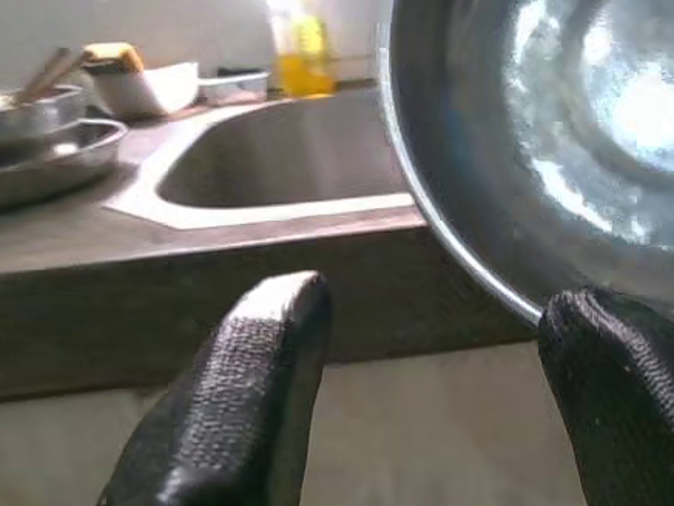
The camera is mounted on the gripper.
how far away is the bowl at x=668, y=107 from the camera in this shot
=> Roughly 15.9 cm.
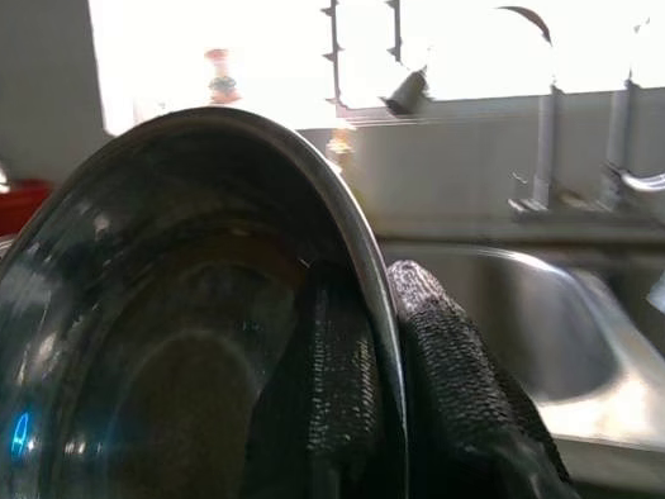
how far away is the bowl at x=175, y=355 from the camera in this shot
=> Roughly 16.3 cm.
